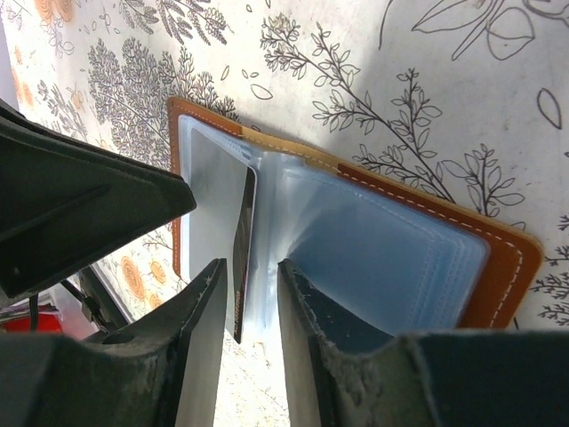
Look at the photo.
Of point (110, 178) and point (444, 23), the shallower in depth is point (444, 23).
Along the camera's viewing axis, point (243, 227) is 15.9 cm out.
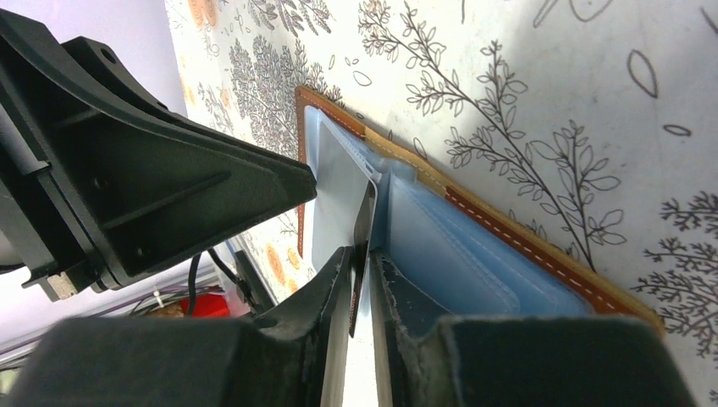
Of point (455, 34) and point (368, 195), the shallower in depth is point (455, 34).
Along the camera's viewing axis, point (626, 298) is 7.7 cm out.
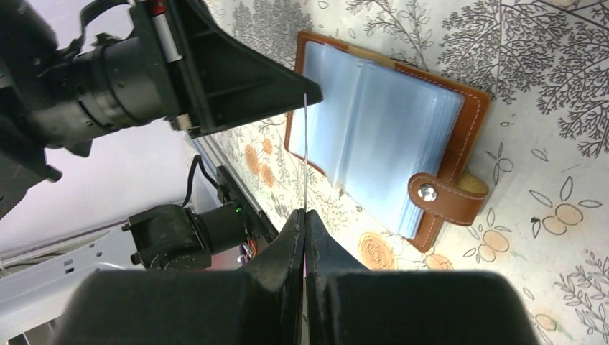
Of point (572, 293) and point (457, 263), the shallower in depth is point (572, 293).
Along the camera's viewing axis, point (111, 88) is 20.2 cm out.
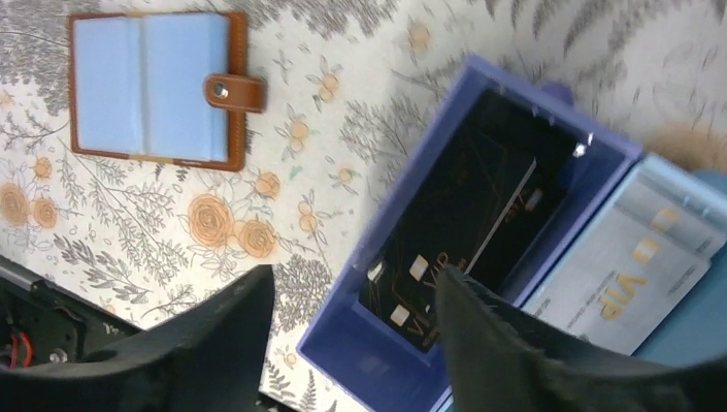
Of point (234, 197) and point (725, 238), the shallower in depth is point (725, 238).
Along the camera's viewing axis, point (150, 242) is 34.7 cm out.
